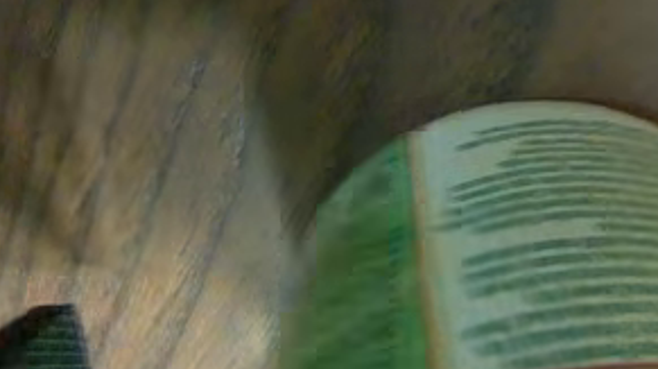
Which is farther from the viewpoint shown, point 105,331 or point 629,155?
point 105,331

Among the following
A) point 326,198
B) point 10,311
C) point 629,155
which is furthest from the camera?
point 10,311

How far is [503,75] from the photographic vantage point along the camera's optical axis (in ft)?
0.30

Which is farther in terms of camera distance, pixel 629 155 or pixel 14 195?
pixel 14 195

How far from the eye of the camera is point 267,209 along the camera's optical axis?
10.9 cm

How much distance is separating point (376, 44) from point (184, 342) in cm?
6.0

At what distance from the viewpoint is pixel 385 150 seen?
100 mm

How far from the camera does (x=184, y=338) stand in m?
0.12

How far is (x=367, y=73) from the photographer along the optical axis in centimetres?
9.5

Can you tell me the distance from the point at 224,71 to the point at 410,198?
31 millimetres

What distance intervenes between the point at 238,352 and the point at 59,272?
0.03 metres

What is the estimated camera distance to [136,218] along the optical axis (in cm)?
11.3

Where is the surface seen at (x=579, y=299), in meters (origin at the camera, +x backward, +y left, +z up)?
(-0.066, -0.023, -0.011)

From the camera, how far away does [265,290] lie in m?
0.12

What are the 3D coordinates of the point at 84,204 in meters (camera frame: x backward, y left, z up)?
(-0.113, 0.034, -0.002)

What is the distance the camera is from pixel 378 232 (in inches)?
3.39

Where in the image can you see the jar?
[575, 309]
